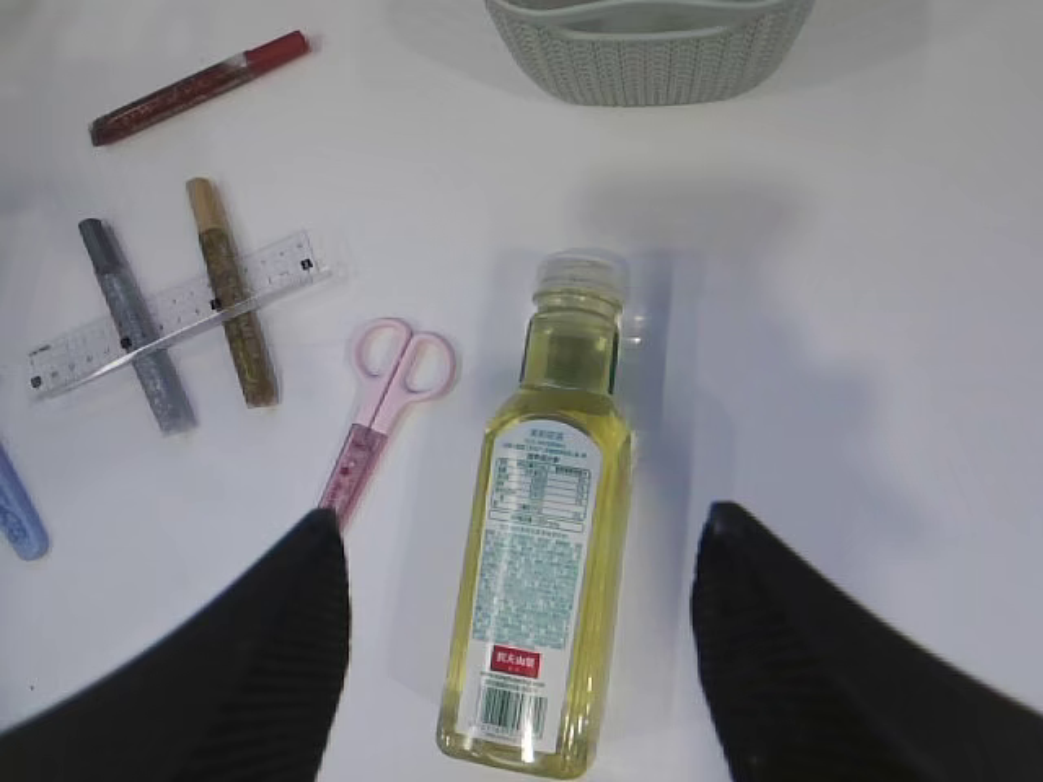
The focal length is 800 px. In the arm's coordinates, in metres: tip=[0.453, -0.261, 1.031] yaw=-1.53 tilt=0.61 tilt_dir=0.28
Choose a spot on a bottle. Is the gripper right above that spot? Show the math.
Bottle: at (527, 680)
Where the gripper would land: (588, 507)
Gap right in the image: about -0.022 m
Gap up in the image: about -0.060 m
Image right, in the arm's axes = (cos(yaw), sin(yaw)) = (cos(-1.53), sin(-1.53)) = (0.041, -0.999)
Image up, in the arm's axes = (-sin(yaw), cos(yaw)) = (0.999, 0.041)
Move = gap right * image right + gap up * image up = -0.022 * (0.041, -0.999) + (-0.060) * (0.999, 0.041) = (-0.061, 0.020) m
Target = tip + move = (0.453, -0.261) + (-0.061, 0.020) = (0.392, -0.241) m
Length of the move = sqrt((-0.061)^2 + 0.020^2) = 0.064 m
Lined up (within 0.02 m)? 0.064 >= 0.02, so no
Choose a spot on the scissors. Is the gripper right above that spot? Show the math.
Scissors: at (388, 391)
Where the gripper would land: (588, 507)
Gap right in the image: about -0.098 m
Gap up in the image: about 0.055 m
Image right, in the arm's axes = (cos(yaw), sin(yaw)) = (cos(-1.53), sin(-1.53)) = (0.041, -0.999)
Image up, in the arm's axes = (-sin(yaw), cos(yaw)) = (0.999, 0.041)
Move = gap right * image right + gap up * image up = -0.098 * (0.041, -0.999) + 0.055 * (0.999, 0.041) = (0.051, 0.100) m
Target = tip + move = (0.453, -0.261) + (0.051, 0.100) = (0.504, -0.161) m
Length of the move = sqrt(0.051^2 + 0.100^2) = 0.112 m
Lined up (within 0.02 m)? 0.112 >= 0.02, so no
